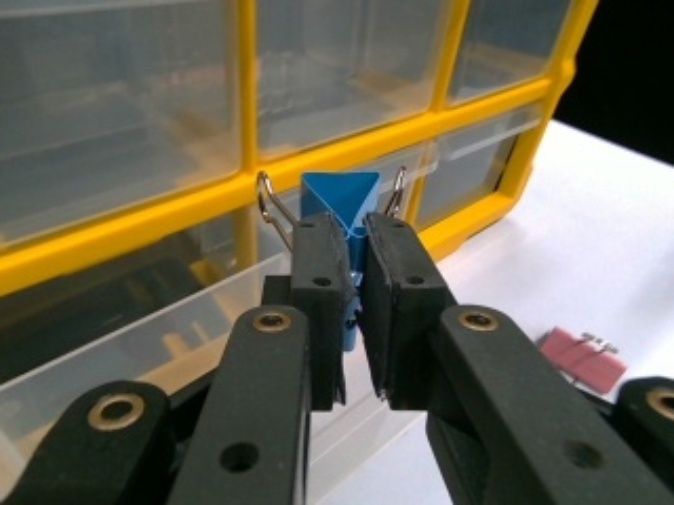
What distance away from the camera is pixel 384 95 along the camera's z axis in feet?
0.74

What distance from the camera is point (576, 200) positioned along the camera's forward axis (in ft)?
1.43

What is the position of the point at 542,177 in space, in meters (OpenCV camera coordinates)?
(0.205, -0.075, 0.465)

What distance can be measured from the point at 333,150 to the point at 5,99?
0.425ft

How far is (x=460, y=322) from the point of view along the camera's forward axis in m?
0.07

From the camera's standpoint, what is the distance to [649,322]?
0.32m

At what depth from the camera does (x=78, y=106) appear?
0.13 m

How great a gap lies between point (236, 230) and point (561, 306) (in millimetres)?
238

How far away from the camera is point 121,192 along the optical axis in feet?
0.52

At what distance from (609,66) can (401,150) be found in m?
0.73

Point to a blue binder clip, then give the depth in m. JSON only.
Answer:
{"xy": [342, 198], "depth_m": 0.153}

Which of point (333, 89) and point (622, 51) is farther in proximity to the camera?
point (622, 51)

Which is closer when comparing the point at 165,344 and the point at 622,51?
the point at 165,344

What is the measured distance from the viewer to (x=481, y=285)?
33.2 centimetres

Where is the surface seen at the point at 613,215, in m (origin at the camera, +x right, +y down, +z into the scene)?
(0.251, -0.033, 0.424)

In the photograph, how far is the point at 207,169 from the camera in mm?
176

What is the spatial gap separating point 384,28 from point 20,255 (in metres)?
0.17

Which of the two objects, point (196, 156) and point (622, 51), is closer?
point (196, 156)
